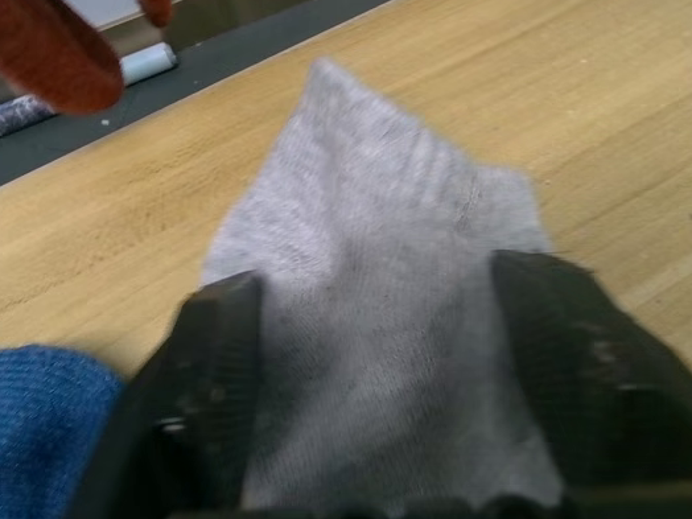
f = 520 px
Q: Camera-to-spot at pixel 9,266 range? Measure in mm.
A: 130 millimetres
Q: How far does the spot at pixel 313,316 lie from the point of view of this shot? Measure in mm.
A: 103 millimetres
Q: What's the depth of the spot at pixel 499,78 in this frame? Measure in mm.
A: 137 millimetres
